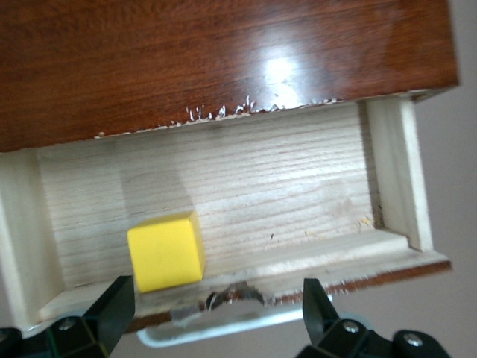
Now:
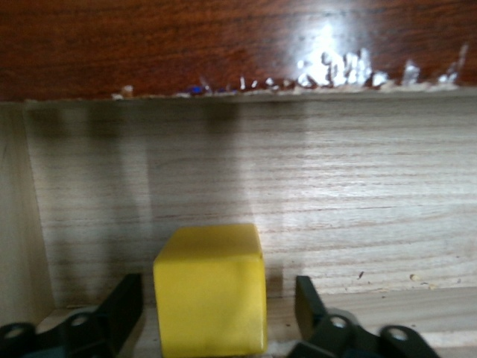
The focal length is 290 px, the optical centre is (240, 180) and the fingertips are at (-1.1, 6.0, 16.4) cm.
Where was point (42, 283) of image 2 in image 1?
[54, 271]
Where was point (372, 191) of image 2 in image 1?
[268, 179]
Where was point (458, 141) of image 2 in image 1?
[316, 140]
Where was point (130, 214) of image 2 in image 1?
[112, 215]
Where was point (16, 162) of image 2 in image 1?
[36, 188]
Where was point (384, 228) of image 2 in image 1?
[281, 202]
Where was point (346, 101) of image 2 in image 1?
[241, 125]
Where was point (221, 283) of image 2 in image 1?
[168, 239]
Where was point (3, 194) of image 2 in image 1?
[29, 208]
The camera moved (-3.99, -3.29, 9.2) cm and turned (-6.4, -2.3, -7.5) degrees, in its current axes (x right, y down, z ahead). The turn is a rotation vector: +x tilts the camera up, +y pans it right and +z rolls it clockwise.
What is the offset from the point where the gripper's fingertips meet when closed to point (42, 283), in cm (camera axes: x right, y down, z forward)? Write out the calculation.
Same point in image 1: (54, 271)
Lens distortion: small
Without the rotation = (54, 271) rotated by (6.4, 2.3, 7.5) degrees = (66, 212)
Shift in y = 212 - 283 = -71 px
Pixels from centre = 212 - 180 = 32 px
Depth = (focal length * move down - pixels from centre * move ahead) / shift = (290 * (-3.29) - 32 * 9.2) / (-71) = (-954.1 - 294.4) / (-71) = -1248.5 / (-71) = 17.6 cm
Right of the camera: about -12.2 cm
Down from the camera: about 6.4 cm
From the fingertips = (right, down, depth) - fingertips = (-12.2, 6.4, 17.6) - (-1.1, 6.0, 16.4) = (-11.1, 0.4, 1.2) cm
Between the fingers? no
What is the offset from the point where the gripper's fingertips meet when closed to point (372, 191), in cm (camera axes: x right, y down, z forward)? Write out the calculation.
Same point in image 1: (268, 179)
Lens distortion: small
Without the rotation = (268, 179) rotated by (6.4, 2.3, 7.5) degrees = (282, 151)
Shift in x = 282 - 372 = -90 px
Pixels from centre = 282 - 240 = 42 px
Depth = (focal length * move right - pixels from centre * move ahead) / shift = (290 * (-3.99) - 42 * 9.2) / (-90) = (-1157.1 - 386.4) / (-90) = -1543.5 / (-90) = 17.1 cm
Right of the camera = (x - centre x) * depth / focal length = (372 - 240) * 17.1 / 290 = 7.8 cm
Down from the camera = (y - centre y) * depth / focal length = (191 - 180) * 17.1 / 290 = 0.6 cm
From the fingertips = (right, down, depth) - fingertips = (7.8, 0.6, 17.1) - (-1.1, 6.0, 16.4) = (8.9, -5.4, 0.7) cm
Between the fingers? no
